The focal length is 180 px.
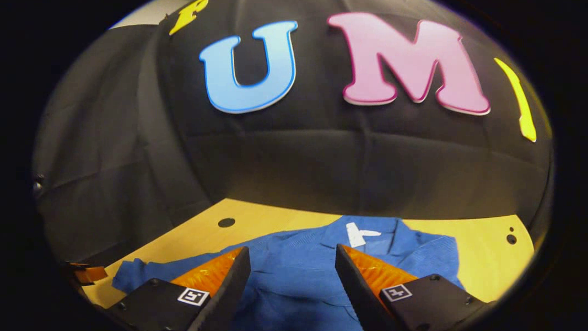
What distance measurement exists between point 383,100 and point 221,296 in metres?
0.418

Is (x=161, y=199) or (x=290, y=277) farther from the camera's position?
(x=161, y=199)

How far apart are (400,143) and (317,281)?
35.5 cm

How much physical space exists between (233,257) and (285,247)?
266 mm

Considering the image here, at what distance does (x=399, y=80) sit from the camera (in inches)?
11.21

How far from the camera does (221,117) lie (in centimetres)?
49.1

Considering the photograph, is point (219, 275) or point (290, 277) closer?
point (219, 275)

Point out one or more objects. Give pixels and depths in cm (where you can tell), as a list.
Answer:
- yellow table [487,252]
- white label [357,233]: 36.5 cm
- blue shirt [300,286]: 23.5 cm

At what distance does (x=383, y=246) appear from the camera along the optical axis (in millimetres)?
302

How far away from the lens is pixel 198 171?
607 millimetres

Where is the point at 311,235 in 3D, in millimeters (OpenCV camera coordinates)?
(43, 187, 389)

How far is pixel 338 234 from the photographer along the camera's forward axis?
377 mm

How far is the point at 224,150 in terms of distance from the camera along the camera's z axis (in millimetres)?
542

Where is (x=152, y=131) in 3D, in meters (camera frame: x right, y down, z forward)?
(-0.540, -0.167, 0.508)

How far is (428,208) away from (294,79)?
495mm

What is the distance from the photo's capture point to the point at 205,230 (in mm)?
431

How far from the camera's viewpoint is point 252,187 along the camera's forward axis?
1.831ft

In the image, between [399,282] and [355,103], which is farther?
[355,103]
